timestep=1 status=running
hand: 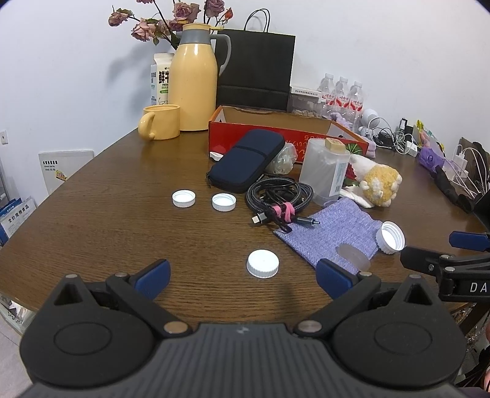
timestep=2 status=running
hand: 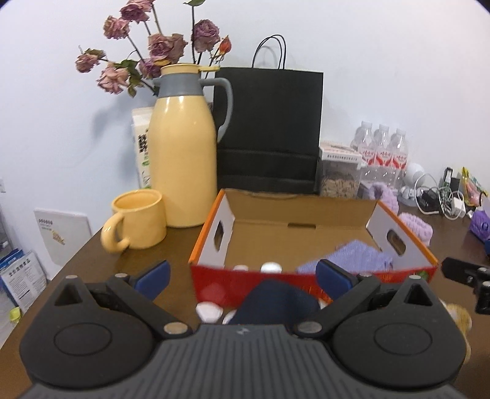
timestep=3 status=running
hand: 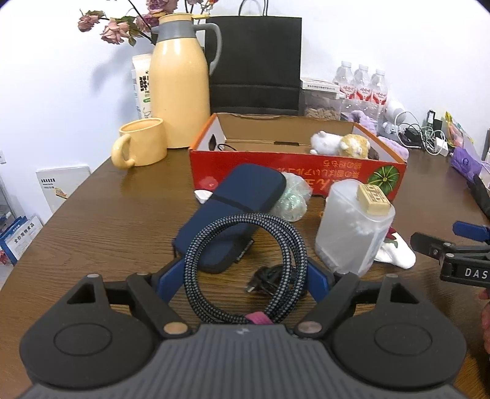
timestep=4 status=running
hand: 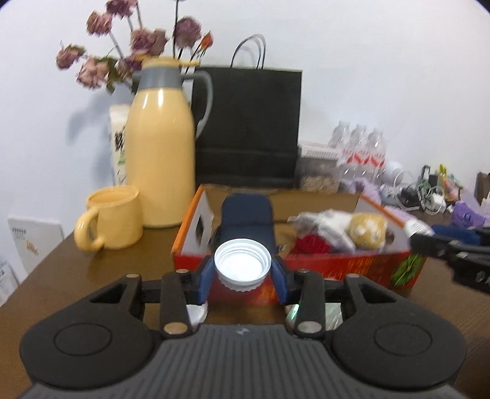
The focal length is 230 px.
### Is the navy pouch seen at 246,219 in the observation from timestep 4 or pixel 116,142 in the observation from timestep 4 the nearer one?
The navy pouch seen at 246,219 in the observation from timestep 4 is the nearer one.

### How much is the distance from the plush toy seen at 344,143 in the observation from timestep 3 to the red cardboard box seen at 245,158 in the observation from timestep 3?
It's about 183 millimeters.

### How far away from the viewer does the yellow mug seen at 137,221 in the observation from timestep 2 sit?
Looks like 349 millimeters.

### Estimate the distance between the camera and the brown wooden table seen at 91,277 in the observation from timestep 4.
Close to 254 millimeters.

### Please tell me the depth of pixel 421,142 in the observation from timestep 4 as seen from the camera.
Depth: 635 millimeters.

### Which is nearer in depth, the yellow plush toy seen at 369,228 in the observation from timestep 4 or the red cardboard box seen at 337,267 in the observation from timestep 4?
Looks like the red cardboard box.

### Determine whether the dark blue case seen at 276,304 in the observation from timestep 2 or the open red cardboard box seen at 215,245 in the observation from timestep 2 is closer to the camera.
The dark blue case, it seems.

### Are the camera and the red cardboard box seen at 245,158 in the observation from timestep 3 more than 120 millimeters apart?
yes

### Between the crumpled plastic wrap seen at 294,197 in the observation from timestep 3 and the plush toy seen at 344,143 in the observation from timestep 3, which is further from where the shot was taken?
The plush toy, it's more distant.

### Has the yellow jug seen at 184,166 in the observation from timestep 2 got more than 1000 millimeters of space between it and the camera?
no

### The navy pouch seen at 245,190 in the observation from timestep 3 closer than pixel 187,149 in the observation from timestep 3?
yes

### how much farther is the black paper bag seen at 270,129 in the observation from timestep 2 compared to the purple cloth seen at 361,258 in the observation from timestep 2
177 millimeters more distance.

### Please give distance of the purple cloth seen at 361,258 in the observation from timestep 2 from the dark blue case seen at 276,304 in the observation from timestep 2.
Around 210 millimeters.

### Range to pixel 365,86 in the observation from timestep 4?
Close to 569 millimeters.

